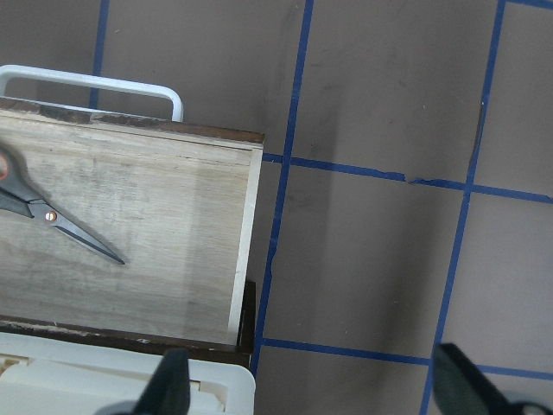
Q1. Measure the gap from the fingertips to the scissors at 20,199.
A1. Distance is 0.34m.

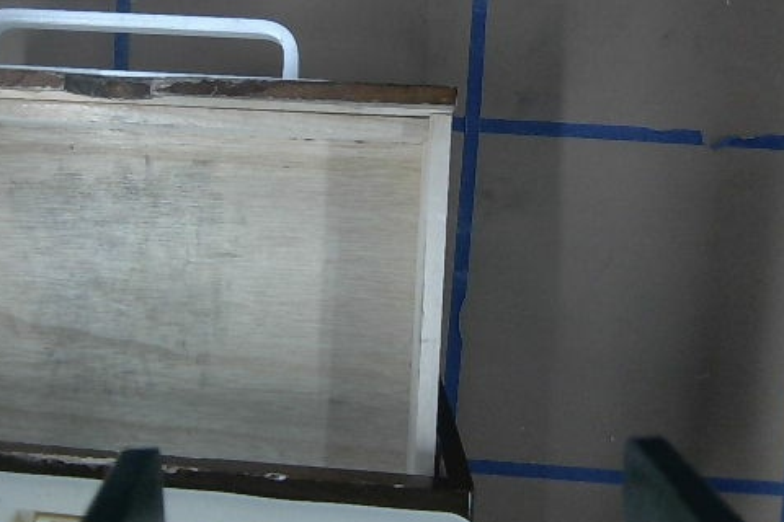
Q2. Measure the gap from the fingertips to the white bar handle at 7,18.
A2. Distance is 0.31m.

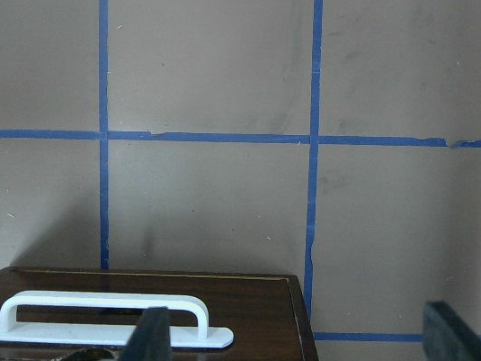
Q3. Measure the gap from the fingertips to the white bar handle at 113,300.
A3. Distance is 0.22m.

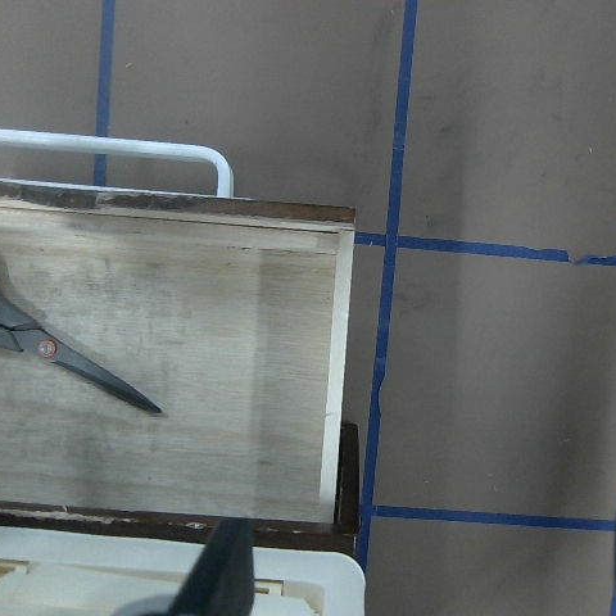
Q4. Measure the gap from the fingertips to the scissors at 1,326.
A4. Distance is 0.34m.

